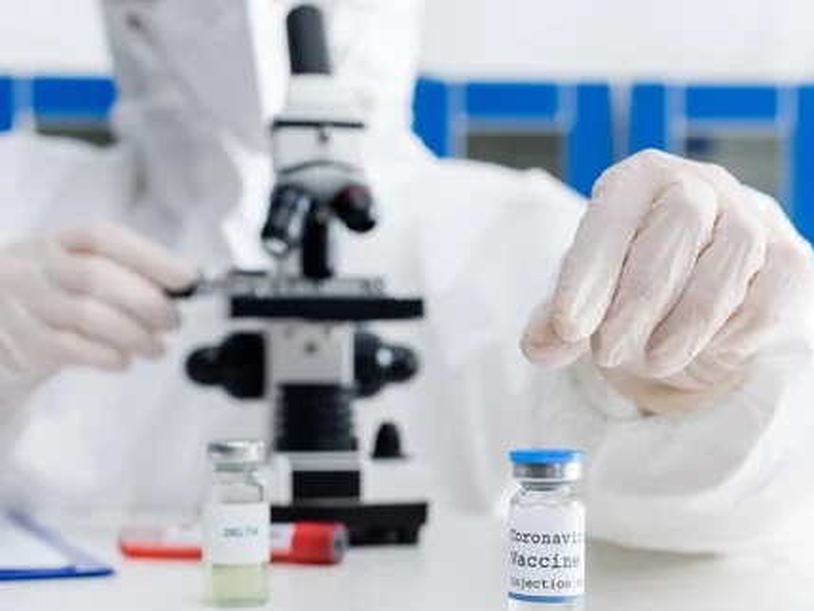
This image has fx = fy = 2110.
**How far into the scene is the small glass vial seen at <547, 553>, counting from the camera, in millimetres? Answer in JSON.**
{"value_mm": 719}

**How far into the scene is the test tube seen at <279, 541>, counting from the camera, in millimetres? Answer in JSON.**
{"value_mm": 916}

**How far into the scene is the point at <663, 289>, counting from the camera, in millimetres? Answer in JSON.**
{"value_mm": 788}

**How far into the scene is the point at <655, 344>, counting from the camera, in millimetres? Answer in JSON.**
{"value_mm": 812}

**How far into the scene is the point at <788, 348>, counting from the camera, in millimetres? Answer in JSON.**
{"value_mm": 902}

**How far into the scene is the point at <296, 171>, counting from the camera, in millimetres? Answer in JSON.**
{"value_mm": 939}

